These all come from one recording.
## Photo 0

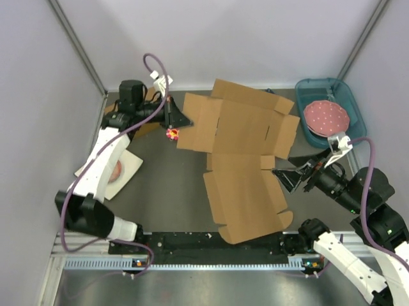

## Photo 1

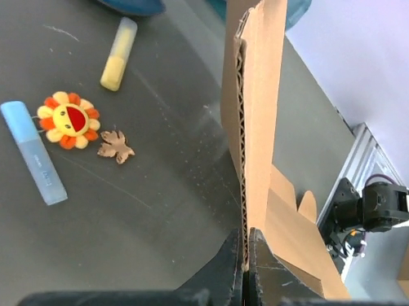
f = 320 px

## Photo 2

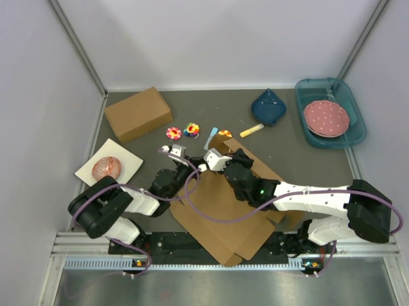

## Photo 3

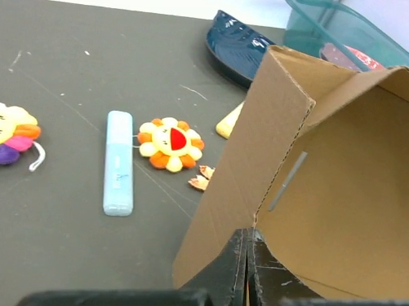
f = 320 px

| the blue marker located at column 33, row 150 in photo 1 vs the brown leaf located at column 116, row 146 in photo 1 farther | the brown leaf |
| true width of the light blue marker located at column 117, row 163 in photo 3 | 0.9 inches |
